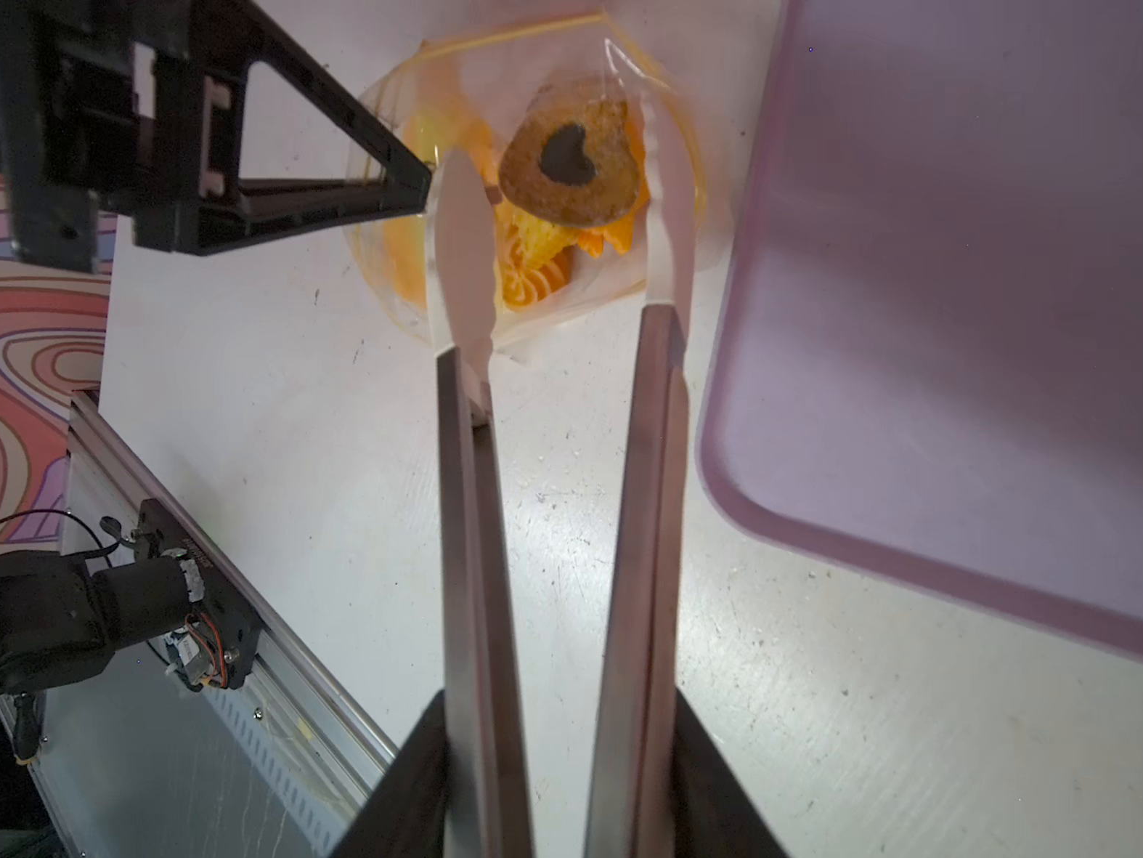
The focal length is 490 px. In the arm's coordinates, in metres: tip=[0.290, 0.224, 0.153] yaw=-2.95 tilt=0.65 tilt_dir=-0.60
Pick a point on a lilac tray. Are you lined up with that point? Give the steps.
Lilac tray: pixel (993, 419)
Spot straight below the gripper: (568, 714)
Gap right in the picture ≈ 0.096 m
Gap up in the picture ≈ 0.055 m
Picture right, in the arm's axes = (cos(yaw), sin(yaw)) = (cos(-2.95), sin(-2.95)) = (-0.982, -0.190)
Picture up, in the arm's axes = (-sin(yaw), cos(yaw)) = (0.190, -0.982)
Move = gap right · picture right + gap up · picture up = 0.096 · (-0.982, -0.190) + 0.055 · (0.190, -0.982) = (-0.084, -0.072) m
Goal = tip + move = (0.290, 0.224) + (-0.084, -0.072) = (0.206, 0.152) m
Length of the move = √((-0.084)² + (-0.072)²) = 0.111 m
Lined up (within 0.02 m)? 0.111 ≥ 0.02, so no
